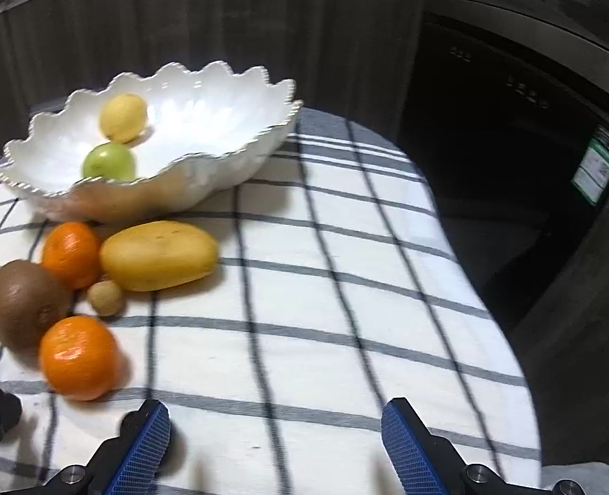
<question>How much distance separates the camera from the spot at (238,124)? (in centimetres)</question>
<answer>35.8</answer>
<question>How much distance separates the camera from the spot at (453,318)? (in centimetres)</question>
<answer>21.5</answer>
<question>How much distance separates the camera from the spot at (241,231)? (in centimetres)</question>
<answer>25.8</answer>
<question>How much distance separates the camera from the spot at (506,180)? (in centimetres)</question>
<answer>46.2</answer>
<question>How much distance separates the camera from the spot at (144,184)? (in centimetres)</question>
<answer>19.9</answer>
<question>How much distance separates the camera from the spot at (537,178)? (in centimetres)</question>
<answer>38.9</answer>
